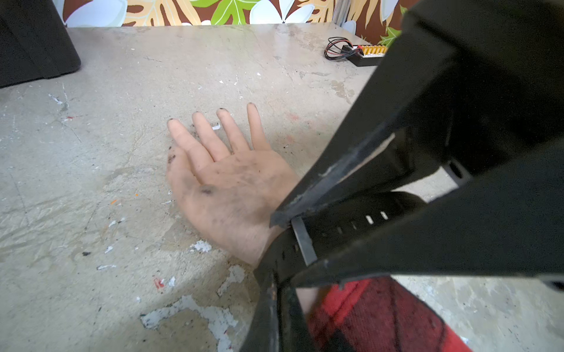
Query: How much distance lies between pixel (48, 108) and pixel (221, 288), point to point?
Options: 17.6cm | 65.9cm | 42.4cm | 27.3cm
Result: 27.3cm
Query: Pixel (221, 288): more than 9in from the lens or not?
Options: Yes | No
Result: No
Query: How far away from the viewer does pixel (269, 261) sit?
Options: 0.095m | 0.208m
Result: 0.095m
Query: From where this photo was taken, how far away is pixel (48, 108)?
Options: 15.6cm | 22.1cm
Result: 22.1cm
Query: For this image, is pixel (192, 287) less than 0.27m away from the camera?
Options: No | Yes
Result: Yes
